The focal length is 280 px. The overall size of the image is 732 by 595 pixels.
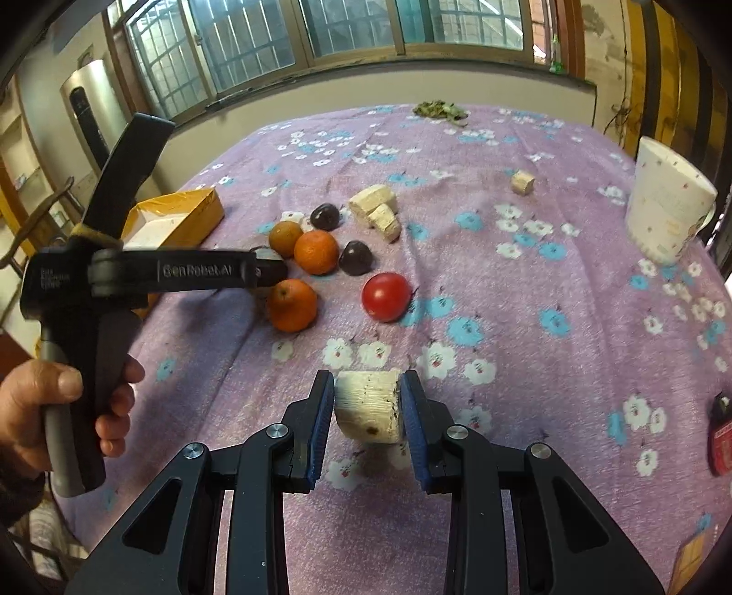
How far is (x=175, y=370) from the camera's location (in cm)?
18.1

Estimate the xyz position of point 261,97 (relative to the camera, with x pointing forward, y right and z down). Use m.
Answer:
(1.081, -0.526, -1.067)

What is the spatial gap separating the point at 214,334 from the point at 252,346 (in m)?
0.041

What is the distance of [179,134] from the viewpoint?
4.154 ft

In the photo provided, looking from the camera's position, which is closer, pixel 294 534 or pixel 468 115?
pixel 294 534

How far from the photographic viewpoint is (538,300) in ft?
0.546

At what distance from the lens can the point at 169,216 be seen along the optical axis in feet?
1.177

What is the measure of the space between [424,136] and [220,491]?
1.574 ft

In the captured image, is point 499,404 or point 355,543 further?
point 499,404

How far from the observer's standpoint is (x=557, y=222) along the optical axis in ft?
0.695

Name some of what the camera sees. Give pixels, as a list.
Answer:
- white cup (664, 206)

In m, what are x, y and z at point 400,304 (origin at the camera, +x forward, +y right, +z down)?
(0.165, 0.022, 0.000)

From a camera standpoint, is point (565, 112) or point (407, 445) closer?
point (407, 445)

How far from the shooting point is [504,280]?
0.599 feet

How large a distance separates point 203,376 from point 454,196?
27.2cm

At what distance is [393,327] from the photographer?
17.3 centimetres

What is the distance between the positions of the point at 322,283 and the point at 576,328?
185 mm

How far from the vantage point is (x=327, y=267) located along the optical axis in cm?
20.5
